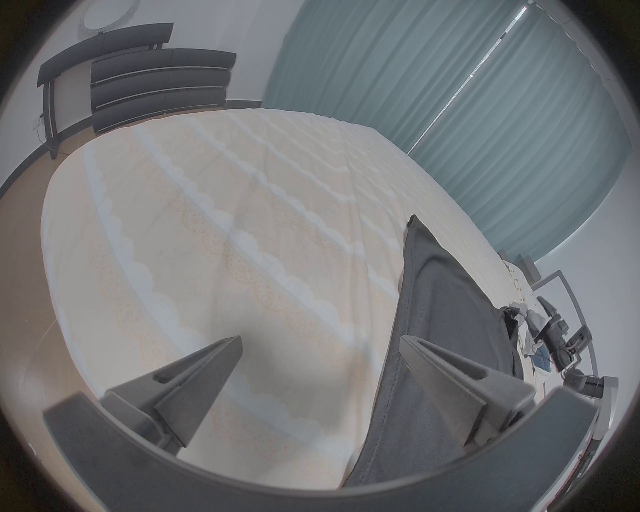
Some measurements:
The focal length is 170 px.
Of the spot at (330, 282) and the spot at (316, 410), the shallower in depth is the spot at (316, 410).
The distance between the lens and the spot at (172, 294) is 8.7cm.
The distance between the lens and the spot at (241, 367) is 8.6cm.
Taking the spot at (358, 186) as the reference, the spot at (322, 113) is farther away by 106.7cm.
Measured from the camera, the spot at (373, 406) is 10.2cm away.
As the crow flies, the spot at (241, 367) to the spot at (172, 294) is 6.2cm.
